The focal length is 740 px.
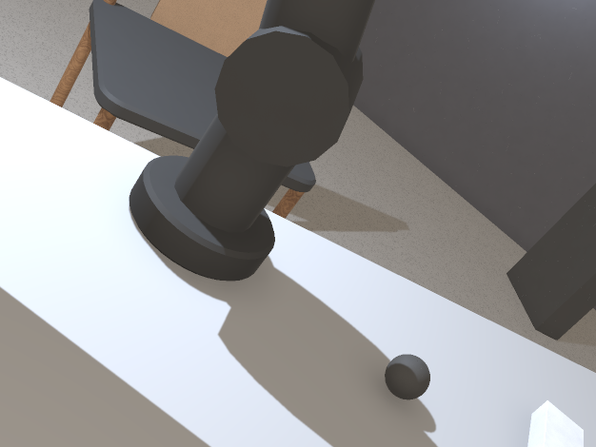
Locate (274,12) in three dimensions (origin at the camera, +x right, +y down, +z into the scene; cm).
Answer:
(-1.8, -15.7, 55.3)

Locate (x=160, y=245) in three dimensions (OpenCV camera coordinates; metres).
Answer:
(-0.114, 0.019, 0.608)

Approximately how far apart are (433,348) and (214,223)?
0.938 ft

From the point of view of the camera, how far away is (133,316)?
1.755ft

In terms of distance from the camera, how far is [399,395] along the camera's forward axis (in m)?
0.641

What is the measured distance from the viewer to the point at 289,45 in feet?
1.746

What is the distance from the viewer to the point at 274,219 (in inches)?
30.65

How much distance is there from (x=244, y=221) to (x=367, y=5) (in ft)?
0.672

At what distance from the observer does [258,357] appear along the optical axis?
1.916 ft

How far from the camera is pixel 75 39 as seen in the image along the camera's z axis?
2352 millimetres

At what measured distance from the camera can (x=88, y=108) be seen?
206.0cm

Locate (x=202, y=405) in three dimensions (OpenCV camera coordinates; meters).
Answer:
(-0.066, 0.126, 0.506)

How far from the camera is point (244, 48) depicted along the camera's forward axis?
1.767 ft

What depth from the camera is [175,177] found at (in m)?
0.651

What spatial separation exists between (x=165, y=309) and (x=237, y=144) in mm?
139
